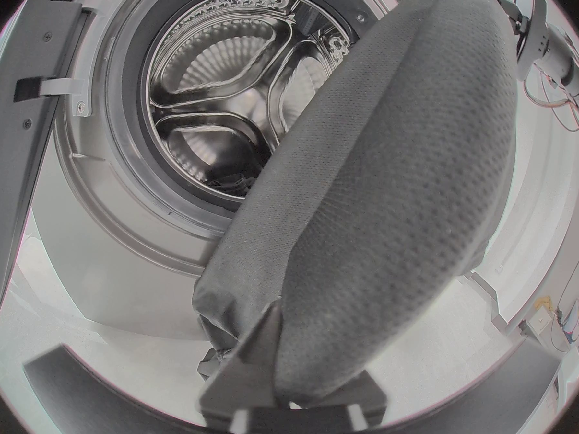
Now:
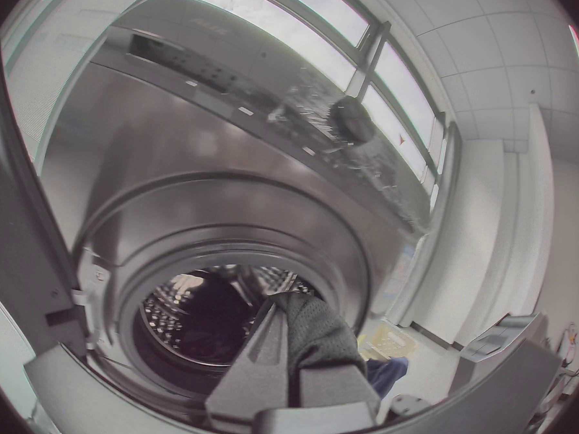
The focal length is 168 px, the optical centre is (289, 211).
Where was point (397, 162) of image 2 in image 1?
out of view
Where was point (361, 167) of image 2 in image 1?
out of view
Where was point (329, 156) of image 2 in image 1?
out of view
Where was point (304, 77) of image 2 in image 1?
out of view
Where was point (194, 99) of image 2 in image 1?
out of view
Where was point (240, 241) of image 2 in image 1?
out of view
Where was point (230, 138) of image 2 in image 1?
out of view
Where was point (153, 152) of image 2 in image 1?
out of view
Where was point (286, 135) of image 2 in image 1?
out of view
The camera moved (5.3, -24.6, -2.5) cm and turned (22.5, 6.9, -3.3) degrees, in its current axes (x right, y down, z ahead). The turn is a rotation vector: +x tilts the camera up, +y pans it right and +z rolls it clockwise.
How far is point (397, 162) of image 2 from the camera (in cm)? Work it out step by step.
Same point in image 1: out of view, so can't triangulate
Estimated depth ~ 22.8 cm
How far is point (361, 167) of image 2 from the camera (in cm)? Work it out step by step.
Same point in image 1: out of view, so can't triangulate
Estimated depth ~ 19.0 cm
